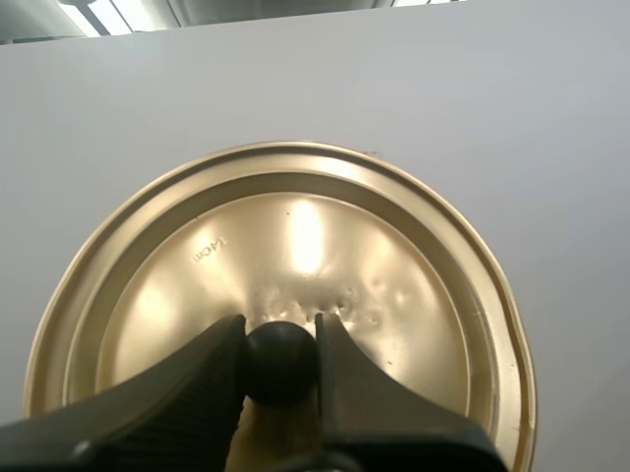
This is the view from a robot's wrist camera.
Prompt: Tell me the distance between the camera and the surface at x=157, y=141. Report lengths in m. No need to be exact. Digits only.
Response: 0.41

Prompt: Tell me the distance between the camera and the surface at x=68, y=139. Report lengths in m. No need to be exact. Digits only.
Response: 0.40

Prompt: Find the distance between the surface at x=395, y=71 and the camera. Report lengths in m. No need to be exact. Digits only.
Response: 0.44

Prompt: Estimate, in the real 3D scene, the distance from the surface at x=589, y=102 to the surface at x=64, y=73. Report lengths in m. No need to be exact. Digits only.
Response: 0.59

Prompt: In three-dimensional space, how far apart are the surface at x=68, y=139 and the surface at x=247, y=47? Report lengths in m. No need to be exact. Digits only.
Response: 0.22

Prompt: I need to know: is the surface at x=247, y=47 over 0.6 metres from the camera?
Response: No.

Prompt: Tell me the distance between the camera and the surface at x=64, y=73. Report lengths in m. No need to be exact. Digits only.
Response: 0.41

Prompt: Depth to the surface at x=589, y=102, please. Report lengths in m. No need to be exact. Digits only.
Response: 0.44

